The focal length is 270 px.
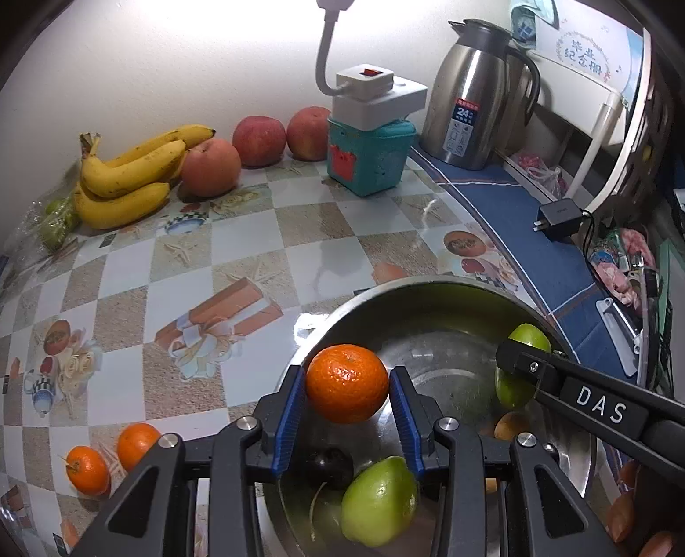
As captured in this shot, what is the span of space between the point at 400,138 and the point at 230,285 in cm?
22.2

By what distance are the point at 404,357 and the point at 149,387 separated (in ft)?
0.624

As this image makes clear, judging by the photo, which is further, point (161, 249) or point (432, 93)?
point (432, 93)

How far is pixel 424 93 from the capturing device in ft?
0.817

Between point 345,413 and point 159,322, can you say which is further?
point 159,322

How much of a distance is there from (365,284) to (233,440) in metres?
0.168

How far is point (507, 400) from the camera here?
0.130 meters

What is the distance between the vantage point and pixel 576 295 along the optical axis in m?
0.242

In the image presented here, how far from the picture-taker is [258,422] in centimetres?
7.2

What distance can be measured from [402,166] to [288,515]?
339mm

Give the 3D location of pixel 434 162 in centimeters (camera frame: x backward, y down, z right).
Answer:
(-39.3, -19.0, 14.8)

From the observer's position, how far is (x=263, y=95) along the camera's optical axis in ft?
1.088

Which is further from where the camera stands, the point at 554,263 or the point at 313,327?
the point at 554,263

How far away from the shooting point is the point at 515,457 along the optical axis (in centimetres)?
5.3

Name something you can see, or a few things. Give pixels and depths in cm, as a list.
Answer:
- orange mandarin (347, 383): 10.4 cm
- steel thermos (471, 93): 31.2 cm
- lamp (368, 154): 25.8 cm
- steel bowl (427, 287): 18.6 cm
- dark plum (331, 467): 11.6 cm
- black charger (559, 216): 28.3 cm

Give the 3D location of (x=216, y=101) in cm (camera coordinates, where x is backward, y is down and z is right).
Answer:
(-31.0, -27.0, -18.7)

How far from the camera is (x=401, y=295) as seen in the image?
0.598 feet

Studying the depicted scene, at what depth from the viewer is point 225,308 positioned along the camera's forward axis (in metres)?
0.194
